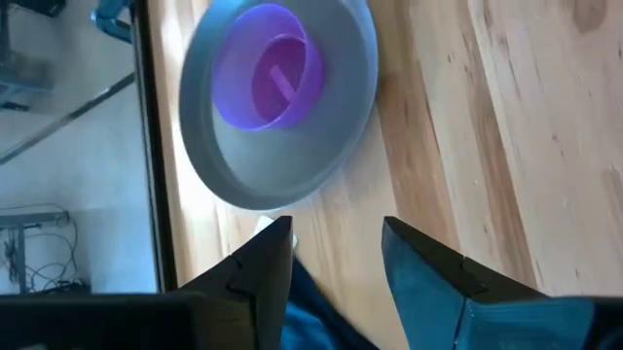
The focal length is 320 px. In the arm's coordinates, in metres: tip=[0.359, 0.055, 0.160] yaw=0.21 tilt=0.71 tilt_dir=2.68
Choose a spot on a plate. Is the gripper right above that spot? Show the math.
Plate: at (263, 168)
Spot straight below the gripper: (446, 213)
Error right in the picture: about -0.188 m
Error up in the picture: about 0.045 m
Picture right, in the arm's axes = (cos(yaw), sin(yaw)) = (cos(0.21), sin(0.21)) = (0.978, 0.208)
Picture up, in the arm's axes = (-sin(yaw), cos(yaw)) = (-0.208, 0.978)
Move = error right * picture right + error up * picture up = -0.188 * (0.978, 0.208) + 0.045 * (-0.208, 0.978) = (-0.193, 0.005) m
Target = tip + move = (0.359, 0.055) + (-0.193, 0.005) = (0.166, 0.060) m
Distance to move = sqrt((-0.193)^2 + 0.005^2) = 0.193 m
Lined up (within 0.02 m)? 0.193 >= 0.02, so no
